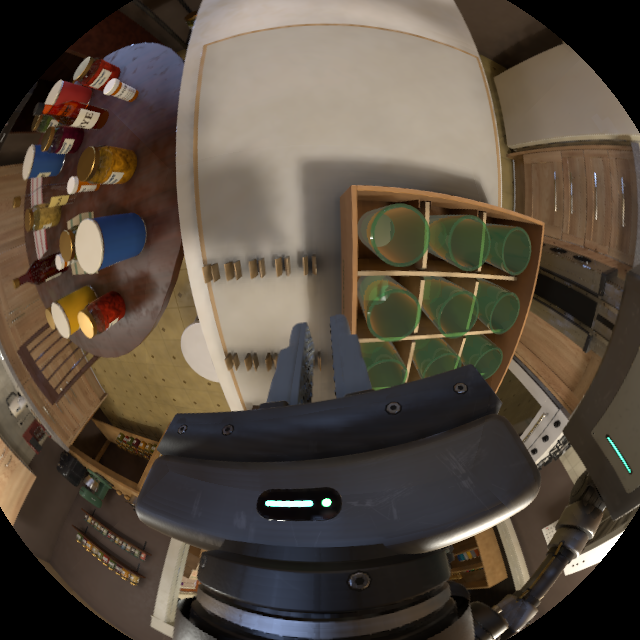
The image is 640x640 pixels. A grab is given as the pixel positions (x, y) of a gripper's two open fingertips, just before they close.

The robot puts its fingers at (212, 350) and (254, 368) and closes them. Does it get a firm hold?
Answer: No

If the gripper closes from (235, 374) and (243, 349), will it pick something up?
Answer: No

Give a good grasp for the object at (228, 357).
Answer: [[231, 374], [235, 342]]

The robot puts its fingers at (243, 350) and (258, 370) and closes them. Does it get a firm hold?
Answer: Yes

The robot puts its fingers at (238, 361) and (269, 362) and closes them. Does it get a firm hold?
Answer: No

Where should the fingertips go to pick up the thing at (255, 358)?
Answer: [[248, 340], [256, 376]]

